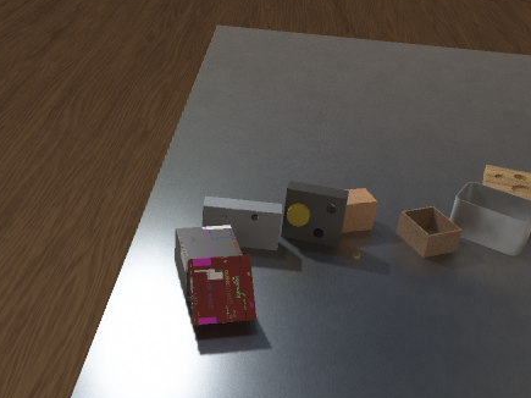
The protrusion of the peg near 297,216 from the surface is 0.01 meters.
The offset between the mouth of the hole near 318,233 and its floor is 0.02 meters.
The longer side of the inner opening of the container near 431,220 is 0.06 meters.
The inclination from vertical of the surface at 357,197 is 89 deg.
